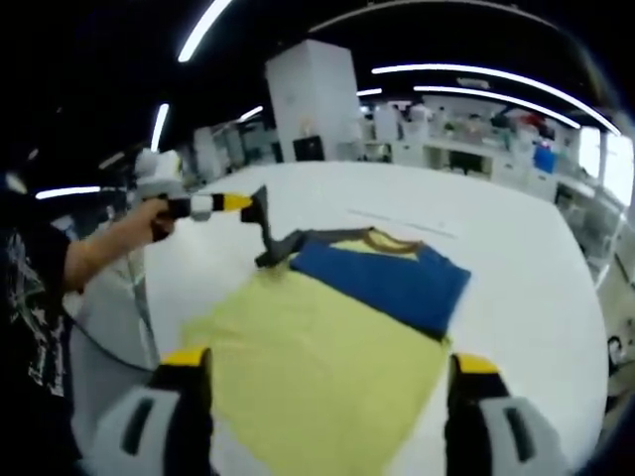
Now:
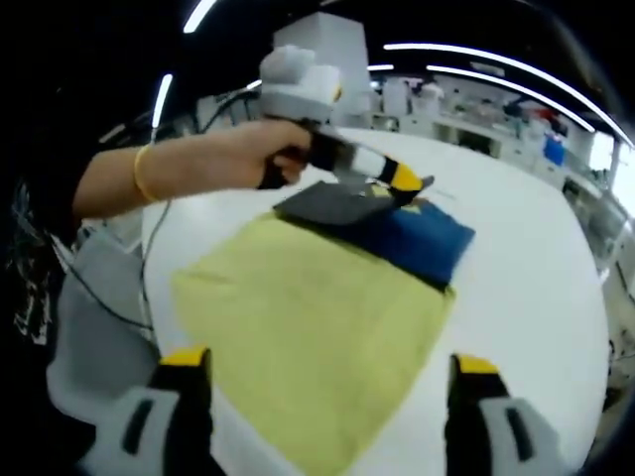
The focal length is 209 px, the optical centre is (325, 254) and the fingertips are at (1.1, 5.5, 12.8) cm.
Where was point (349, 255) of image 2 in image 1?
[349, 308]
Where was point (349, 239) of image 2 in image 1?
[348, 292]
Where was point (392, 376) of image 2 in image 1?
[392, 424]
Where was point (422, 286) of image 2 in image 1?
[419, 337]
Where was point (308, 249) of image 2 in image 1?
[309, 302]
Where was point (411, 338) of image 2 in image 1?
[410, 388]
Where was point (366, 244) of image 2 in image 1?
[365, 296]
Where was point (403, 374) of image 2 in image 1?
[402, 423]
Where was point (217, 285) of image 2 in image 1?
[224, 339]
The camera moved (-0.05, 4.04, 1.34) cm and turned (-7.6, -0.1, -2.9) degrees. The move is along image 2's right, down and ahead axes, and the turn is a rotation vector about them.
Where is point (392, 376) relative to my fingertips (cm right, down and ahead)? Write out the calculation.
Match in image 1: (392, 424)
Lens distortion: too large to triangulate
Estimated depth ≈ 15.7 cm
Right of the camera ≈ 6.0 cm
Down from the camera ≈ 10.8 cm
From the fingertips = (right, down, depth) - fingertips = (6.0, 10.8, 15.7) - (1.1, 5.5, 12.8) = (4.9, 5.3, 2.9) cm
Between the fingers? no
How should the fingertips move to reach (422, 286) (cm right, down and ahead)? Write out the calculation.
Match in image 1: (419, 337)
Lens distortion: too large to triangulate
Estimated depth ≈ 22.1 cm
Right of the camera ≈ 11.1 cm
Down from the camera ≈ 3.6 cm
From the fingertips = (right, down, depth) - fingertips = (11.1, 3.6, 22.1) - (1.1, 5.5, 12.8) = (10.0, -1.9, 9.3) cm
Between the fingers? no
